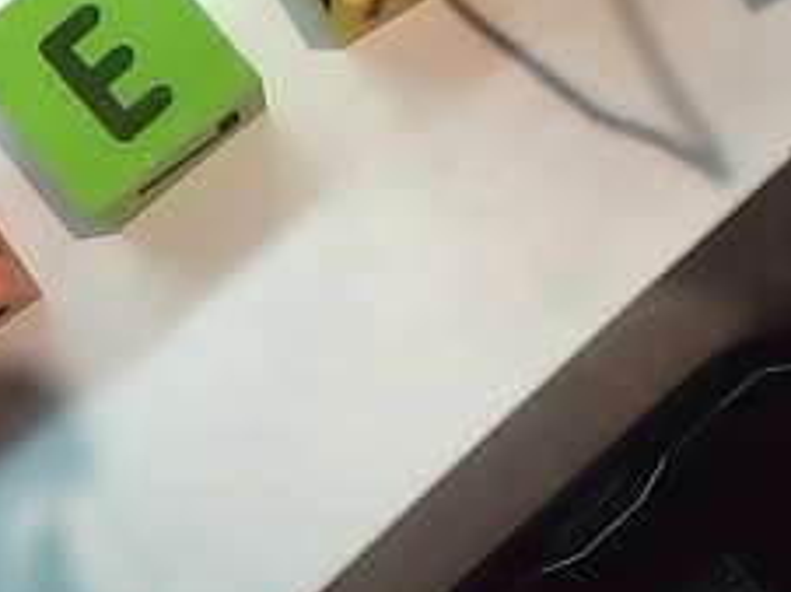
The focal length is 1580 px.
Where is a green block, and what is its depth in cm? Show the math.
Pixel: (117, 78)
Edge pixels: (28, 143), (199, 3)
Size in the image = sqrt((199 - 28)**2 + (143 - 3)**2) = 221 px
True size ~ 4.9 cm
Distance = focal length * true size / size in the image = 1580 * 4.9 / 221 = 35.0 cm
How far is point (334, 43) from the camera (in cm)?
40.4
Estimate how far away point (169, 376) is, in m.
0.395
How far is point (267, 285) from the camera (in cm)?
39.7
